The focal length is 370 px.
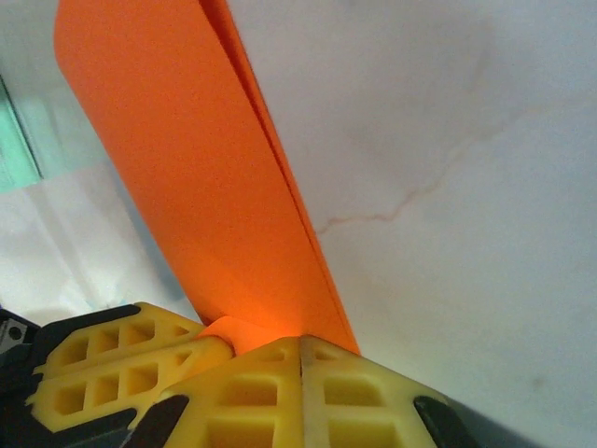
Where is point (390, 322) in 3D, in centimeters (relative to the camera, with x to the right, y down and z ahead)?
(1.7, 1.8, 6.6)

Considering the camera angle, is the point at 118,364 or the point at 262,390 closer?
the point at 262,390

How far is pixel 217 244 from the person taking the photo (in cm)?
10.5

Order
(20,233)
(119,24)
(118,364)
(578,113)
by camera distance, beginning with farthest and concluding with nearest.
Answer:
(20,233) > (118,364) > (119,24) > (578,113)

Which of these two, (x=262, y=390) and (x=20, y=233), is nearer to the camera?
(x=262, y=390)

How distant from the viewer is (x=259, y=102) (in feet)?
0.215

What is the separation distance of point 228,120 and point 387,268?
0.042 meters

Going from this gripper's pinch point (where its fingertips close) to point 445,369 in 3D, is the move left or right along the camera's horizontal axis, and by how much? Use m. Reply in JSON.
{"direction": "right", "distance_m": 0.023}

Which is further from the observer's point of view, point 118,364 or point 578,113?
point 118,364

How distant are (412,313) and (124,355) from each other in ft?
0.378

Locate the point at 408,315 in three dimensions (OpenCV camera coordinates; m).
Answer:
(0.019, 0.016, 0.062)

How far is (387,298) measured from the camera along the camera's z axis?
2.50 inches

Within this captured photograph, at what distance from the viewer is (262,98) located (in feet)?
0.211

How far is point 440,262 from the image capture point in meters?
0.052

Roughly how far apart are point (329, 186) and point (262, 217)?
0.024 metres

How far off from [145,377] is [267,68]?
119 millimetres

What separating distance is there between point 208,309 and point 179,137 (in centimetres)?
7.5

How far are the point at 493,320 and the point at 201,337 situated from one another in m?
0.111

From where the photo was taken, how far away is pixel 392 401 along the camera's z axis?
6.3 centimetres

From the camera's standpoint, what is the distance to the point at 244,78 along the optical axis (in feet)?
0.214

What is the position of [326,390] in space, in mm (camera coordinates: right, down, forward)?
(6, 32, 70)

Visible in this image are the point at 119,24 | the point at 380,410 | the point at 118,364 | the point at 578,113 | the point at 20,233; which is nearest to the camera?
the point at 578,113

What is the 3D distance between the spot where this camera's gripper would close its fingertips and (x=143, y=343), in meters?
0.074

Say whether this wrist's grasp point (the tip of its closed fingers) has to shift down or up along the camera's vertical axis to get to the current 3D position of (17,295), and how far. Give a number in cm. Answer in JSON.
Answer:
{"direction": "down", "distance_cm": 9.0}

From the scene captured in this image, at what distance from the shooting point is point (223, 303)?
0.415 ft

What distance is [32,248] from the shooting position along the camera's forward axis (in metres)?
0.642

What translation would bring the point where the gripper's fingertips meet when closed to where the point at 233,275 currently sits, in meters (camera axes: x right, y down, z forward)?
(-0.020, -0.018, 0.014)
